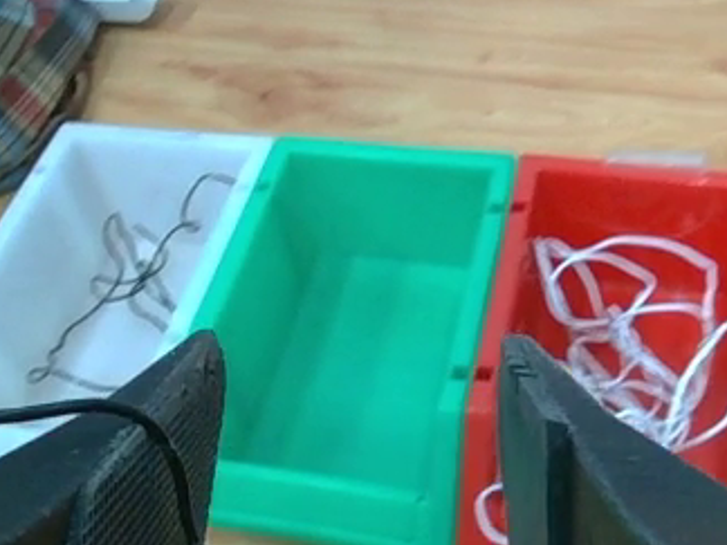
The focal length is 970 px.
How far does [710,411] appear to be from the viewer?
1.281 ft

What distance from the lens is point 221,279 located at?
426 millimetres

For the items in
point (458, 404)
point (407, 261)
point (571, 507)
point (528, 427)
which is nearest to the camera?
point (571, 507)

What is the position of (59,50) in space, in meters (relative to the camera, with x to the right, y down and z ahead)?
(-0.196, -0.144, 0.627)

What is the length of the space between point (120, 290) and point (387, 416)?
171mm

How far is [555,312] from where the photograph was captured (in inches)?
16.43

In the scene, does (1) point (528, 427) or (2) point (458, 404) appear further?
(2) point (458, 404)

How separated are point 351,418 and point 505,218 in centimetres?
12.1

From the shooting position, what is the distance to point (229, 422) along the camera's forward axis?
437 mm

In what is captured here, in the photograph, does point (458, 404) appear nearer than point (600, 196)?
Yes

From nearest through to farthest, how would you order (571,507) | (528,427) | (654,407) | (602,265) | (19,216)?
(571,507)
(528,427)
(654,407)
(602,265)
(19,216)

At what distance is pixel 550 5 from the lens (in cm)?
64.3

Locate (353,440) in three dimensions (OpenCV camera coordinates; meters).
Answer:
(-0.004, 0.078, 0.453)

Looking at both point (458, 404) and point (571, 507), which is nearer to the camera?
point (571, 507)

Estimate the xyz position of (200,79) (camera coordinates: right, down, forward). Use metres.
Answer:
(-0.108, -0.130, 0.647)

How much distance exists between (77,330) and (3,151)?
0.462ft

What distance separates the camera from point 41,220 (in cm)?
48.7

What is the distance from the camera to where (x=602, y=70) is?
0.593m

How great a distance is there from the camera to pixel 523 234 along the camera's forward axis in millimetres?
416

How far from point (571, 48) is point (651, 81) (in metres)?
0.059

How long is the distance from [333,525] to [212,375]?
271 mm

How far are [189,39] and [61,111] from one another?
0.355 ft

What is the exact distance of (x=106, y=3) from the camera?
676 millimetres
